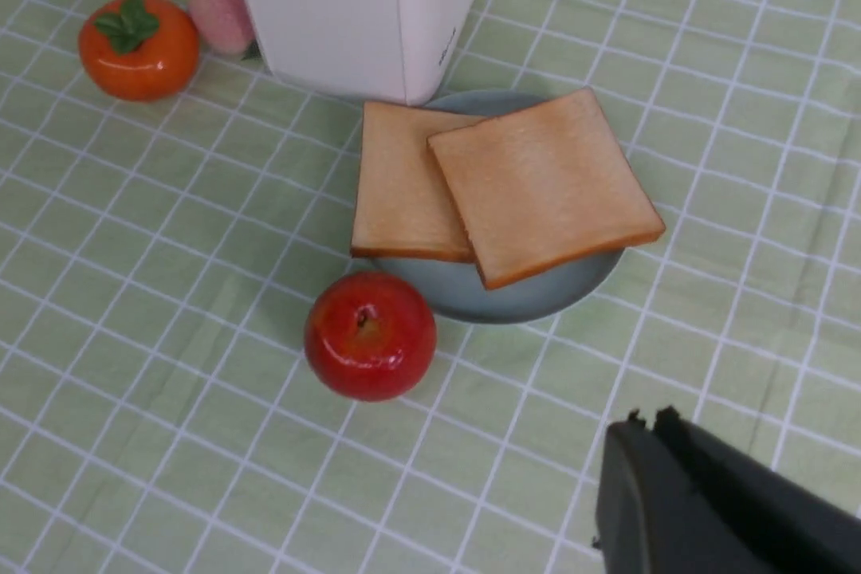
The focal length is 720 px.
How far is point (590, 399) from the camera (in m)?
0.449
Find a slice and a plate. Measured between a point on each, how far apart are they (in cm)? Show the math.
Slice: pixel (551, 200), depth ≈ 46.3 cm
Plate: pixel (544, 293), depth ≈ 47.5 cm
Offset in the image plane ≈ 6.0 cm
Depth offset = 47.5 - 46.3 = 1.2 cm
Distance = sqrt(offset in the image plane^2 + depth offset^2) = sqrt(6.0^2 + 1.2^2) = 6.1 cm
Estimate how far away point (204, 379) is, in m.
0.492
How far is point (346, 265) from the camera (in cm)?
51.2
